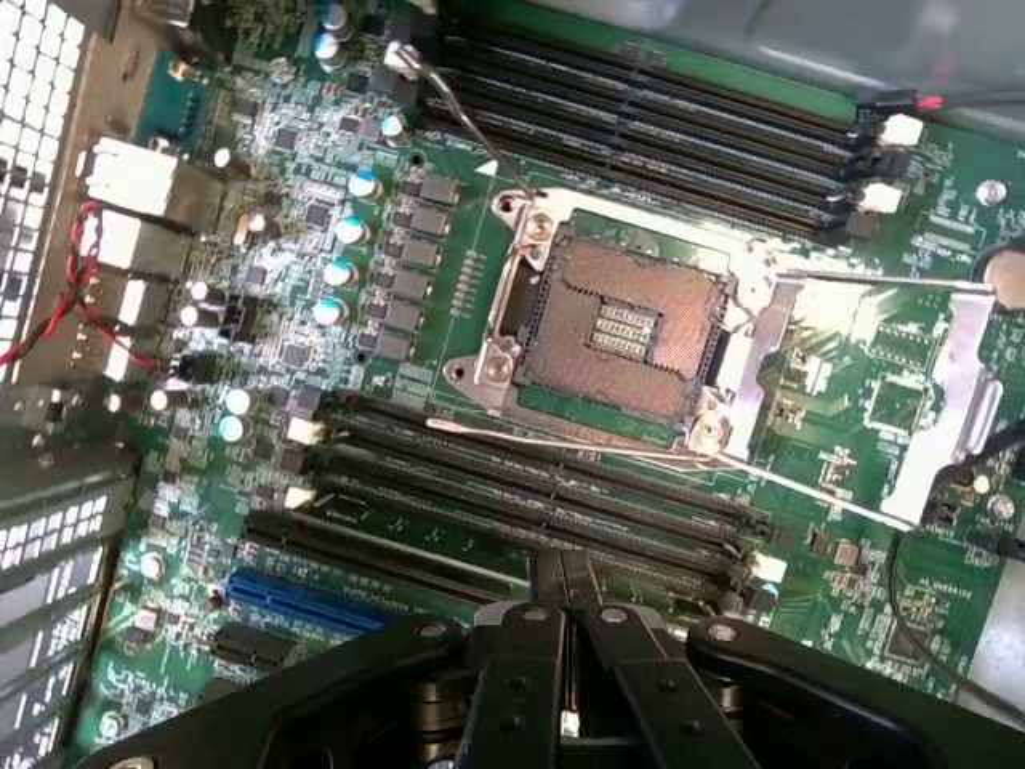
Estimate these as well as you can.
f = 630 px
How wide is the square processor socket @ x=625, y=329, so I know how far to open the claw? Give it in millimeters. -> 58 millimeters
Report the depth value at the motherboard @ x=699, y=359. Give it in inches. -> 8.0 inches
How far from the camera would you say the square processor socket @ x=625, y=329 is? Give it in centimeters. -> 20.4 centimeters
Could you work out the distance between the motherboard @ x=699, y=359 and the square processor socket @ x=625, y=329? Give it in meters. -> 0.025 meters
